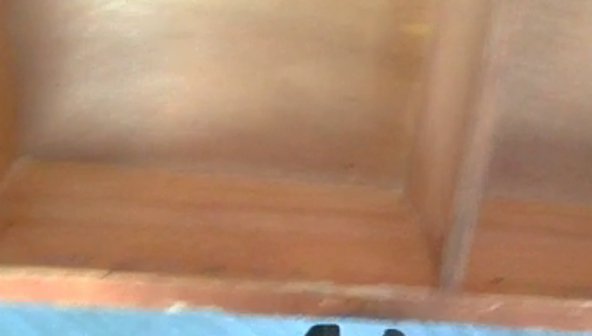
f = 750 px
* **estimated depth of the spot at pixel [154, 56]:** 15.3 centimeters
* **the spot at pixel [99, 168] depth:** 15.9 centimeters
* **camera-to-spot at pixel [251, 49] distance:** 15.3 centimeters
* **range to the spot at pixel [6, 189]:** 14.6 centimeters
